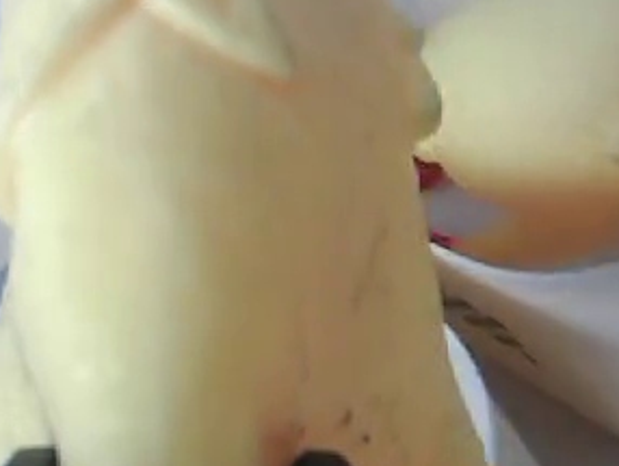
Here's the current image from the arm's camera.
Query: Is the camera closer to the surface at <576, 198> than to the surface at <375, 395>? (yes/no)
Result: no
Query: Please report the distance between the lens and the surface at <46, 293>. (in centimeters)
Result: 11.1
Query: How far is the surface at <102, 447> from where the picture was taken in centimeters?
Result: 10.5
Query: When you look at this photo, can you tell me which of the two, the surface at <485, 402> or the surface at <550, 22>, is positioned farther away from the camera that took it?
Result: surface at <550, 22>
